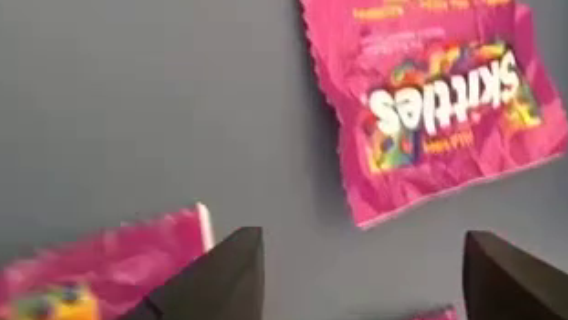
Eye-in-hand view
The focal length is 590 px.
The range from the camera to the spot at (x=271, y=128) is 5.1 inches.
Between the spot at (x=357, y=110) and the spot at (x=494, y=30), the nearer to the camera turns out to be the spot at (x=357, y=110).
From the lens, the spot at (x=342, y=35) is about 5.3 inches away.
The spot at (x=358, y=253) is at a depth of 5.7 inches.
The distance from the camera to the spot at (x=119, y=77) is 4.3 inches.
